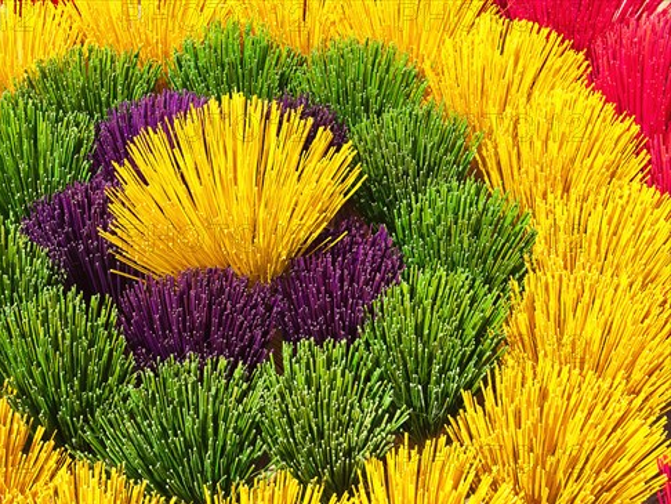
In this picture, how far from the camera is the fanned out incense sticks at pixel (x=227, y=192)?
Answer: About 7.7 ft.
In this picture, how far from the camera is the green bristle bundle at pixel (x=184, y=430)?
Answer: About 6.9 ft.
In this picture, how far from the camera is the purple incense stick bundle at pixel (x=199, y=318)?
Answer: About 7.4 ft.
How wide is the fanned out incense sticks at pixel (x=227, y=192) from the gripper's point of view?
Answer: 1.2 ft
